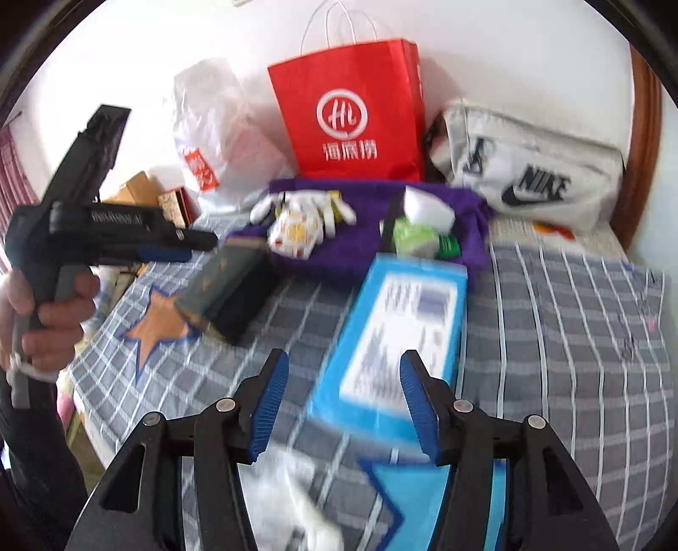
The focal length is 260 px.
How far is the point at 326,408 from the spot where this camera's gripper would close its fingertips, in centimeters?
5.6

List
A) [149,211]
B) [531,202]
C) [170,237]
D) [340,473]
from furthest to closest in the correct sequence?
[531,202], [340,473], [170,237], [149,211]

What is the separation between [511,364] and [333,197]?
315mm

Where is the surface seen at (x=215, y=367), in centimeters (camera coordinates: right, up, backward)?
(-14.6, -8.9, -25.9)

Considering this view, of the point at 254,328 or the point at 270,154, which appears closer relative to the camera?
the point at 254,328

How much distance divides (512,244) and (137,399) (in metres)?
0.547

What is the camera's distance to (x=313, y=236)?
1.144 feet

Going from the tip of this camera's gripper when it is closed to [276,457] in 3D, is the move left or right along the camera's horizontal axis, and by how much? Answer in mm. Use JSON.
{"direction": "left", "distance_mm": 59}

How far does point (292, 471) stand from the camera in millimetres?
176

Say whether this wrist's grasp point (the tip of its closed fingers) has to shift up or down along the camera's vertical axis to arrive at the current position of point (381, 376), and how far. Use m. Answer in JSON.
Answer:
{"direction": "down", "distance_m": 0.023}

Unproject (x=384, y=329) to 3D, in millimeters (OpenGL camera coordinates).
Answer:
(30, -31, -193)

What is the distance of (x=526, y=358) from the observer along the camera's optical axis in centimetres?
19.8

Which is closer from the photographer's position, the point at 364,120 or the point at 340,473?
the point at 340,473

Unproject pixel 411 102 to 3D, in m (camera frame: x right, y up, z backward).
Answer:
(0.096, 0.268, -0.298)

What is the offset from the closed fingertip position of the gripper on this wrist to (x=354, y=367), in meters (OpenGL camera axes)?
(0.005, -0.019, -0.048)

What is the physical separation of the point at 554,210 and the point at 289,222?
1.323ft

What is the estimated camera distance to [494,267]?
285 millimetres

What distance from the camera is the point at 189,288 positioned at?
0.875 ft

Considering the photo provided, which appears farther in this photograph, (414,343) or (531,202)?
(531,202)

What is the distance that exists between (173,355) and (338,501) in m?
0.263

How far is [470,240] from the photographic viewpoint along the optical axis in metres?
0.283

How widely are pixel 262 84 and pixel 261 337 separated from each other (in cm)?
52.7

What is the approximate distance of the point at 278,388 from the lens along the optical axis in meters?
0.100

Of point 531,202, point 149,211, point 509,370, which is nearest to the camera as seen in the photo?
point 149,211

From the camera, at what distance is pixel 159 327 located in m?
0.317

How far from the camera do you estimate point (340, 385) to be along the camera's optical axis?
0.559 ft

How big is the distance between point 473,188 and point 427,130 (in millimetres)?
143
